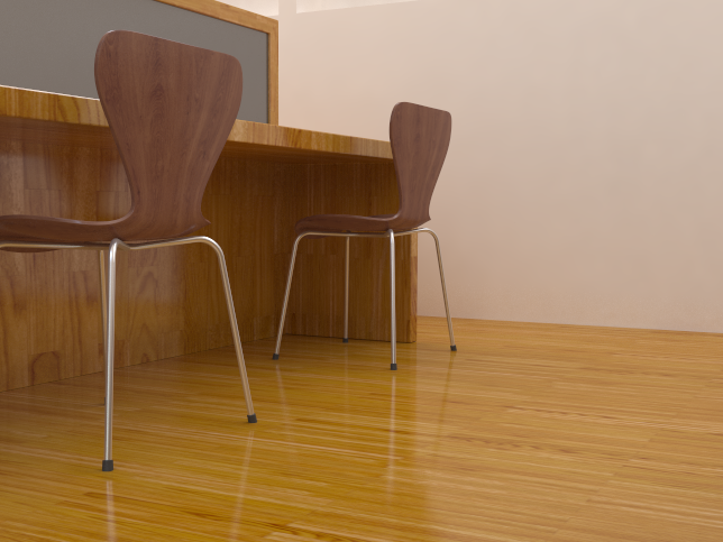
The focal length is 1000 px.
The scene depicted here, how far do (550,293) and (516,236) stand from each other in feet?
0.80

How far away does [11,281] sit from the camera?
2.22 metres

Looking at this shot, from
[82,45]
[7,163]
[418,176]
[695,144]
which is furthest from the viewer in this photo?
[695,144]

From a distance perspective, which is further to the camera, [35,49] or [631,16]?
[631,16]

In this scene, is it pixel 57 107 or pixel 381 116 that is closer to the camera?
pixel 57 107

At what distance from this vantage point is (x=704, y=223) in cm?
339

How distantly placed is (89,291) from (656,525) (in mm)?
1587

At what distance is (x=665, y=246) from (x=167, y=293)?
1744mm

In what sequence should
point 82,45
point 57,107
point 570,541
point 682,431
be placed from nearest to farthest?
point 570,541 < point 57,107 < point 682,431 < point 82,45

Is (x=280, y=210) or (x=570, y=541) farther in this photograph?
(x=280, y=210)

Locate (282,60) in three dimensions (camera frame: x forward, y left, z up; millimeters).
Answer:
(4116, 326, 868)

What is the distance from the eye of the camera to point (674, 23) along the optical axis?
340 centimetres

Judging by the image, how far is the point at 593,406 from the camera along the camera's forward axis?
2.08 metres

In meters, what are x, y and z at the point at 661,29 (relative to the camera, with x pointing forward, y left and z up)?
(3.42, -1.02, 0.82)

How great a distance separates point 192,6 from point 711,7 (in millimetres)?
1721

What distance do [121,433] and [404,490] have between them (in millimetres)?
613

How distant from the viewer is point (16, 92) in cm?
164

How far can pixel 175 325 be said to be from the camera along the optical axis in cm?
275

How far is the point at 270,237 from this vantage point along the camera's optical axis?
10.4 ft

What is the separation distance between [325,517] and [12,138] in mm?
1232

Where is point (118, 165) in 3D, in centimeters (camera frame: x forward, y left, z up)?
(253, 62, 27)

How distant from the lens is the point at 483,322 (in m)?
3.66

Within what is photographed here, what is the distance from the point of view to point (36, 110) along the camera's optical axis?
1677mm
